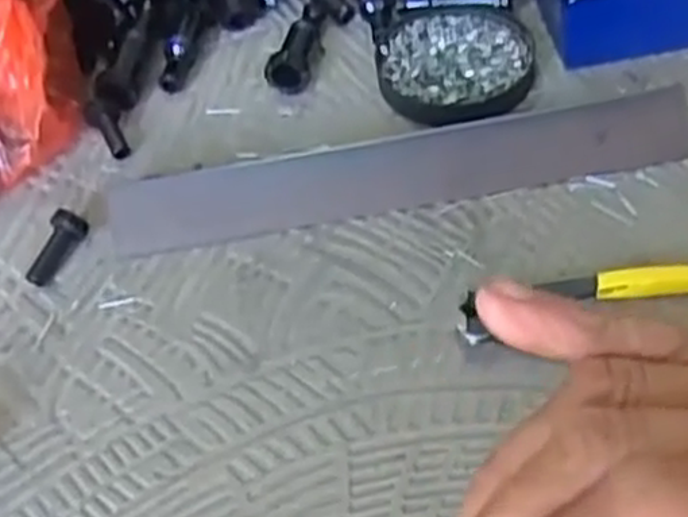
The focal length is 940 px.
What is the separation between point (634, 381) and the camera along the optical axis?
16.3 cm

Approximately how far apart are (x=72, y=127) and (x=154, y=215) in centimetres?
10.2

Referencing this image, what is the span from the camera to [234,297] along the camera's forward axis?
439 mm

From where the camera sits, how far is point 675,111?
0.456 m

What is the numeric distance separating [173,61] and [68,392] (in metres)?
0.208

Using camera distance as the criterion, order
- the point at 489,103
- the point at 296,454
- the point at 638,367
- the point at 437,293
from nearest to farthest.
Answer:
the point at 638,367
the point at 296,454
the point at 437,293
the point at 489,103

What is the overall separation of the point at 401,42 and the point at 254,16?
3.94 inches

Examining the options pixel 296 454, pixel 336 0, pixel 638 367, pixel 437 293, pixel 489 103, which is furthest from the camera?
pixel 336 0

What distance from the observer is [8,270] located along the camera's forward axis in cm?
46.8

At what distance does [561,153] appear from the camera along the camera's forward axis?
0.455m

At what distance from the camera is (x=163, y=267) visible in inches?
17.95

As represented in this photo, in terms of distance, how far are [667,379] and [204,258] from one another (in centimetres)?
31.8

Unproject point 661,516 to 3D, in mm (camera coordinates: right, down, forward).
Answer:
(45, 37, 131)

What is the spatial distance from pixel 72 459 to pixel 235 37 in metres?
0.280

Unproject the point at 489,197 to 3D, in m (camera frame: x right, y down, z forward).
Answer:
(0.072, -0.030, 0.459)

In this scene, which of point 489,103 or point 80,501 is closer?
point 80,501

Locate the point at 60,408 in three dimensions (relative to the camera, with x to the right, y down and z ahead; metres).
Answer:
(-0.122, 0.065, 0.411)

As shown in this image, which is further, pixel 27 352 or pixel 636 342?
pixel 27 352

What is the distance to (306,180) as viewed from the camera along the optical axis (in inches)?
18.18

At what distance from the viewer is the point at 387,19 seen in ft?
1.778

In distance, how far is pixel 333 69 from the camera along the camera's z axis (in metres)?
0.533

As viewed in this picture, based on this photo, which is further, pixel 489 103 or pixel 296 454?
pixel 489 103

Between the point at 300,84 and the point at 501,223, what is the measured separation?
0.472 ft
